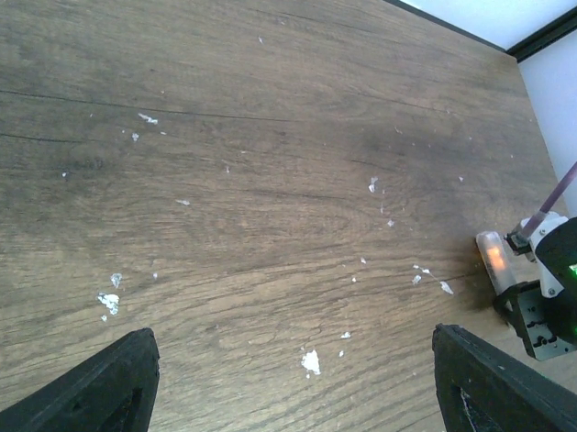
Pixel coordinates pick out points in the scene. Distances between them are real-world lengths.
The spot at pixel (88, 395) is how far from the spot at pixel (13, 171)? Roughly 8.5 inches
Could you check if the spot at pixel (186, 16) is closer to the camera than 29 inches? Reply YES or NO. YES
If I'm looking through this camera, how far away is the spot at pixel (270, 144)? Roughly 13.2 inches
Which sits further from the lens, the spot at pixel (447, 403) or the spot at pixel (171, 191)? The spot at pixel (171, 191)
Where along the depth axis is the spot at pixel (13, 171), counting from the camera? Roughly 8.8 inches
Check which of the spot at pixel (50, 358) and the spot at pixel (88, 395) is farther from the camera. The spot at pixel (50, 358)
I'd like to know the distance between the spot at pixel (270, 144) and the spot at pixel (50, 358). Roughly 9.1 inches
